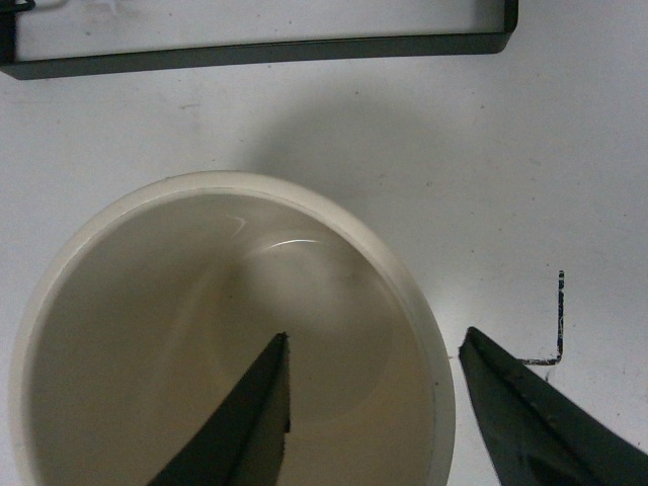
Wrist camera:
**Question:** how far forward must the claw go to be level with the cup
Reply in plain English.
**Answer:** Estimated 4.1 centimeters.

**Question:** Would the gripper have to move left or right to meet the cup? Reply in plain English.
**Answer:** I'd say left.

